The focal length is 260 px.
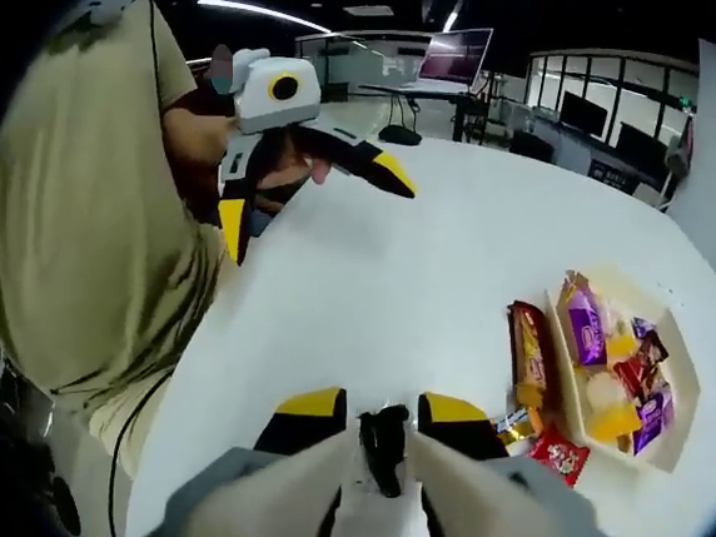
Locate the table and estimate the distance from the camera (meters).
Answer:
(317, 223), 0.291 meters

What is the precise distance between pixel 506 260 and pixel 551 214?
17.9 cm

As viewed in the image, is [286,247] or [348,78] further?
[348,78]

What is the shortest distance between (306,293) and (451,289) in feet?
0.40

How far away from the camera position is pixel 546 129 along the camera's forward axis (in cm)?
186.6

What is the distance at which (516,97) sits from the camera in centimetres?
352.5

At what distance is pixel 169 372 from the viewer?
254 millimetres

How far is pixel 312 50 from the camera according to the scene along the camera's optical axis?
13.744 feet

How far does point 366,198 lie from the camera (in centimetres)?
33.4

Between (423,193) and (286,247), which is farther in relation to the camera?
(423,193)

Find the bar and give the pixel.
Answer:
[532, 352]

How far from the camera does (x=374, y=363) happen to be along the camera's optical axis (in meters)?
0.17

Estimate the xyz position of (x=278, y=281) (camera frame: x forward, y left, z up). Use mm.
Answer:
(225, 70, -11)

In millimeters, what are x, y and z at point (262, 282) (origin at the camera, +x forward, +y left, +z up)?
(223, 85, -12)

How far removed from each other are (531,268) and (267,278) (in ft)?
0.85

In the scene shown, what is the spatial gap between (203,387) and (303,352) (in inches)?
3.13

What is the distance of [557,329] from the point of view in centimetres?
13.9

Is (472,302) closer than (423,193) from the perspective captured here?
Yes

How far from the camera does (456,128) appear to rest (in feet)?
2.70
